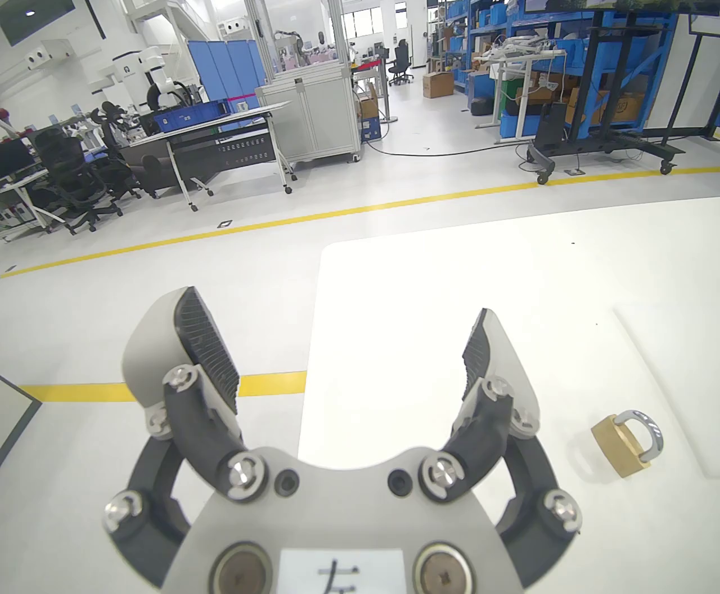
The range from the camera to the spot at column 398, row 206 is 2161 millimeters.
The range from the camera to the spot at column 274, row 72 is 2665 millimeters.
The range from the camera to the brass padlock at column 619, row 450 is 206 millimeters.
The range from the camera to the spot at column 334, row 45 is 2460 millimeters.
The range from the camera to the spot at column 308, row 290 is 1639 millimeters.
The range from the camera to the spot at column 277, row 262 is 1904 millimeters.
